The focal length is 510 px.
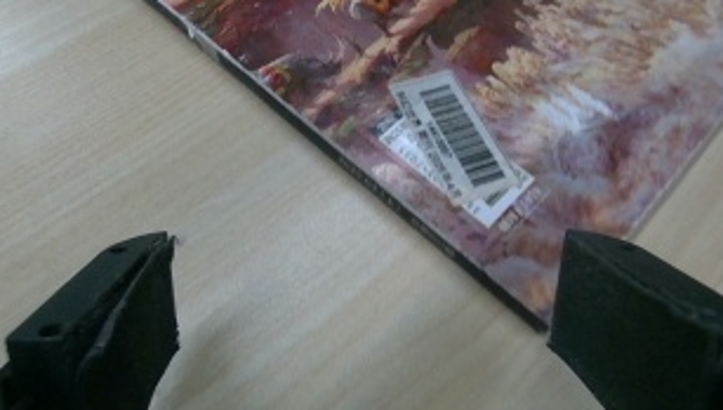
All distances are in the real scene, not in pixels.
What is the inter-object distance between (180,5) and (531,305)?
0.422 ft

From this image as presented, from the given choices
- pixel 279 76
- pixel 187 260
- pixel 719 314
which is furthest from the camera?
pixel 279 76

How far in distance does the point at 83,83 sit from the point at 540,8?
0.139 metres

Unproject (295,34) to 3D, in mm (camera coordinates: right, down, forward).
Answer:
(-19, -49, 149)

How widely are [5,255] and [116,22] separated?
0.080m

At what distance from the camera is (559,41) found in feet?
0.514

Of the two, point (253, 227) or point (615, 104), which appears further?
point (615, 104)

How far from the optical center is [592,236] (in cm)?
8.8

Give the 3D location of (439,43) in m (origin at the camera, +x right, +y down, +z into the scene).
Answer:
(0.022, -0.047, 0.152)

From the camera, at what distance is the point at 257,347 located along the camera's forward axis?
112mm

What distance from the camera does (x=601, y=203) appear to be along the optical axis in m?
0.130

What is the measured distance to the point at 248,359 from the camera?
0.110 metres

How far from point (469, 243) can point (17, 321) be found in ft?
0.345

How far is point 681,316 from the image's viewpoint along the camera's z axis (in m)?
0.066

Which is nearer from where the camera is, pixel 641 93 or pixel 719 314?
pixel 719 314

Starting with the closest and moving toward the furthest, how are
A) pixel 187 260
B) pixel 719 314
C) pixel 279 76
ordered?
pixel 719 314
pixel 187 260
pixel 279 76

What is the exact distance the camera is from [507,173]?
0.132m

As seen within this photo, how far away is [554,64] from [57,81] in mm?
143

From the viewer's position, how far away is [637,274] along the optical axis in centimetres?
7.5

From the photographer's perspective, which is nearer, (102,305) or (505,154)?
(102,305)

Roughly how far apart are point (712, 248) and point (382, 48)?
0.330 feet

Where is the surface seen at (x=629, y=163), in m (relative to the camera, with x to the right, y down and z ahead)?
(0.069, -0.010, 0.136)

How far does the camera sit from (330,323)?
116mm
